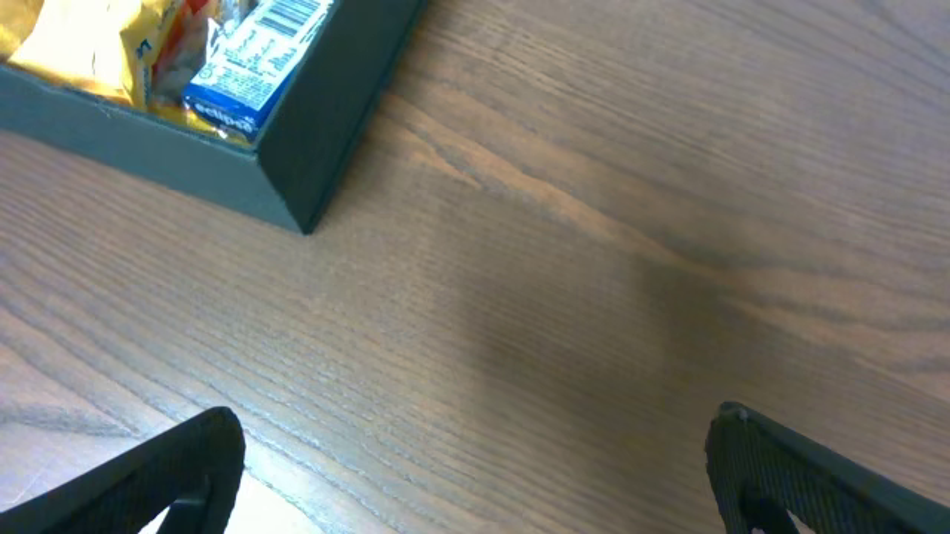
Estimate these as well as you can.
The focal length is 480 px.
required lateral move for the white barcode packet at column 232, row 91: left
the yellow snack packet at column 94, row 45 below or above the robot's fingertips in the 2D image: above
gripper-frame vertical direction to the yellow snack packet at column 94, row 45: up
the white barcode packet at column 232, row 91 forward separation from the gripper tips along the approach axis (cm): 12.9
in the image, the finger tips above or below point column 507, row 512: above
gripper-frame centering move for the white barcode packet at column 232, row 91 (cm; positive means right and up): -9.5, 5.5
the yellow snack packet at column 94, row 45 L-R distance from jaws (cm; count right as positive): -14.6
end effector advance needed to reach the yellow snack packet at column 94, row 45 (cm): 13.0
